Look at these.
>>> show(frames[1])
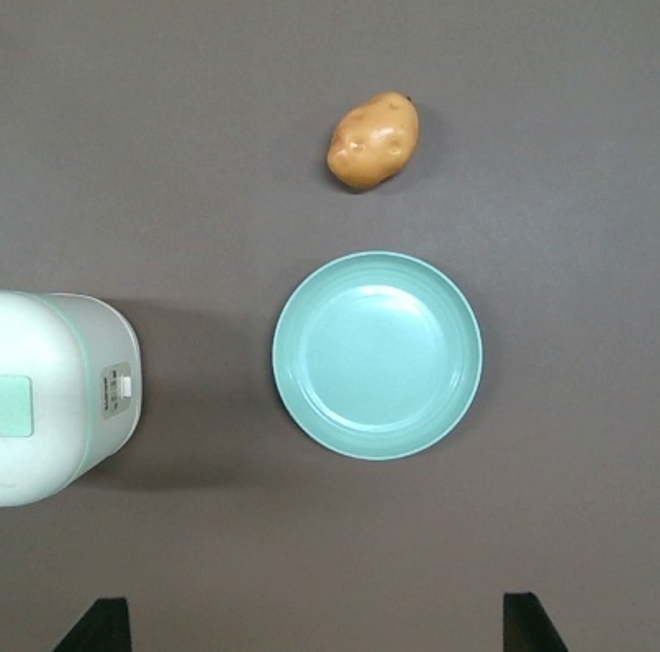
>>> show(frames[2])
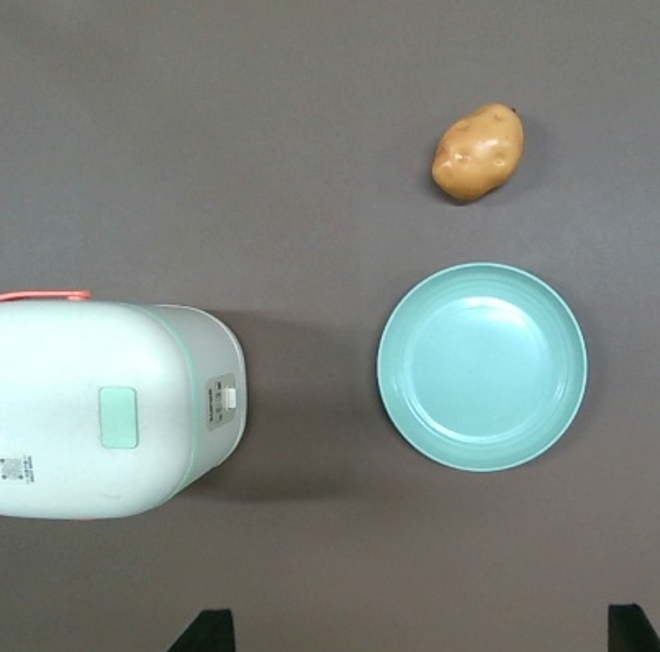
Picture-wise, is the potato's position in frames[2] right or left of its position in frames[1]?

right

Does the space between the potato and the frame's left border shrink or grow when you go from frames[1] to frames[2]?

grow

